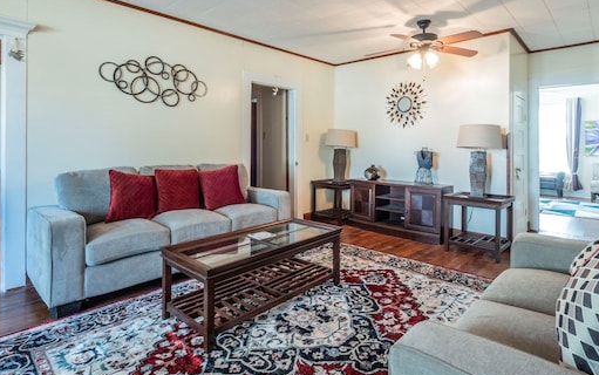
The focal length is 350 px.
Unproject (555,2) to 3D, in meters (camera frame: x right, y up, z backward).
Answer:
(2.37, 1.71, -2.96)

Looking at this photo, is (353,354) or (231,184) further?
(231,184)

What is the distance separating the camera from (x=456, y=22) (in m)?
3.54

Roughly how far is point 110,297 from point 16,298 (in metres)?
0.69

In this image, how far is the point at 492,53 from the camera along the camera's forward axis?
378 centimetres

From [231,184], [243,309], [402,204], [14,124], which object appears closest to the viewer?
[243,309]

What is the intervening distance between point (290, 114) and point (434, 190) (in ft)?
7.81

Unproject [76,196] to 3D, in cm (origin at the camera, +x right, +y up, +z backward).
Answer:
(-177, -6, -294)

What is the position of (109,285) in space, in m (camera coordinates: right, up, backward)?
(-1.32, -0.68, -2.59)

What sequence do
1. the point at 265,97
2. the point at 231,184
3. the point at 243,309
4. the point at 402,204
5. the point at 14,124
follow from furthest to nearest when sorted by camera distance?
1. the point at 265,97
2. the point at 402,204
3. the point at 231,184
4. the point at 14,124
5. the point at 243,309

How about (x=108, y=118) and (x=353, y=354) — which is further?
(x=108, y=118)

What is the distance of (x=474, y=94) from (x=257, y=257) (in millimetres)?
3387

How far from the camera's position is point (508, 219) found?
3.80 metres

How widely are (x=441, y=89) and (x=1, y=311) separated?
15.4 feet

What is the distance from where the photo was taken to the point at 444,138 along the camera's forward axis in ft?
14.2

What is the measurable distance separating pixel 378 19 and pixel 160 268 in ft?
10.3

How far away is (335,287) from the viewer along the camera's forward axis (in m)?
2.69

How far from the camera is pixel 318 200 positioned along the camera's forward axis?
5480 mm

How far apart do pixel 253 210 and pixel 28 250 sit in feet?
5.88

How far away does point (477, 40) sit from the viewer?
389cm

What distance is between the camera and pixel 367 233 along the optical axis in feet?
14.7

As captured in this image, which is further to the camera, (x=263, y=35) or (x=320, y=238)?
(x=263, y=35)

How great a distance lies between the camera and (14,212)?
2.94 meters
